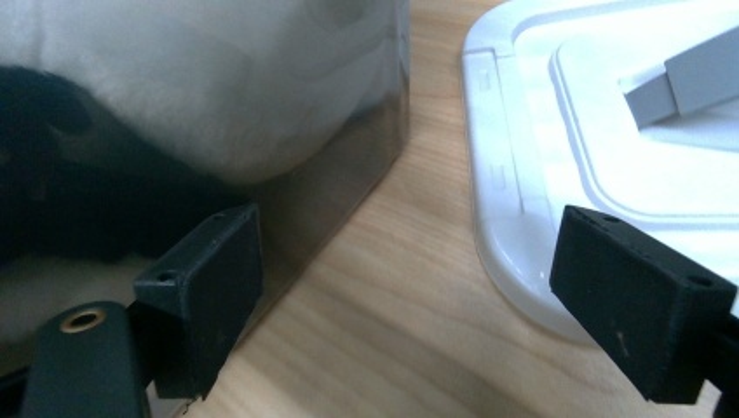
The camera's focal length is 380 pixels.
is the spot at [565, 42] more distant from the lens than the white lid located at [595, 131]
yes
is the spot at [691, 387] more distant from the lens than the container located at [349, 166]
no
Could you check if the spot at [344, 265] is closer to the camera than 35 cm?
yes
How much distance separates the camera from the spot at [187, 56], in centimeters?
~7.1 cm
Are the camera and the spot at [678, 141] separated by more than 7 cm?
yes
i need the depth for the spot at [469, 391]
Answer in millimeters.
~113 mm
